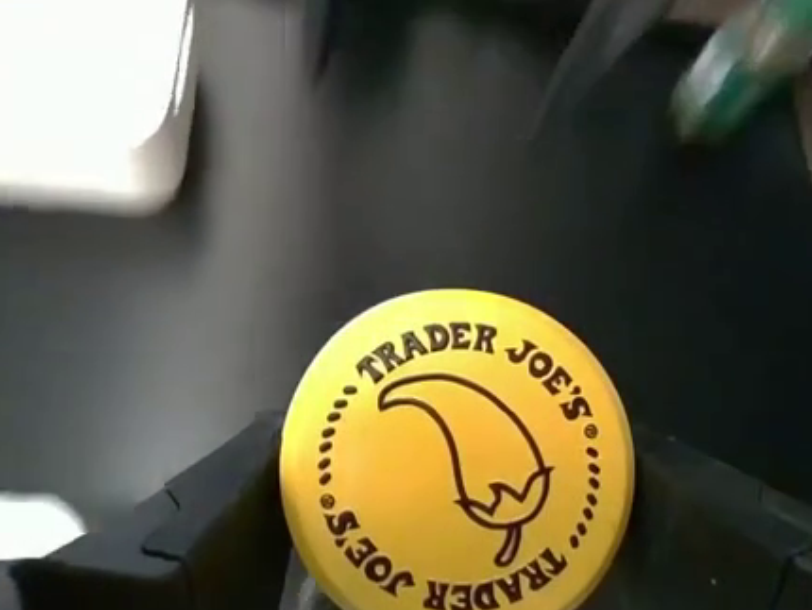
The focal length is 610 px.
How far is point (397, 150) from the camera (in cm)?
41.4
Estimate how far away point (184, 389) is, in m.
0.346
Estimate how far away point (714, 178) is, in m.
0.447
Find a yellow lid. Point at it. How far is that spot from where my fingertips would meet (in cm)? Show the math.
Where the fingertips would meet: at (438, 441), depth ≈ 11.0 cm
Yellow lid: at (457, 452), depth ≈ 8.1 cm
Ahead = object depth - fingertip depth = 8.1 - 11.0 = -2.9 cm
Right of the fingertips ≈ 0.0 cm
Down from the fingertips ≈ -0.3 cm
Total distance = √(ahead² + right² + down²) = √((-2.9)² + 0.0² + (-0.3)²) = 2.9 cm
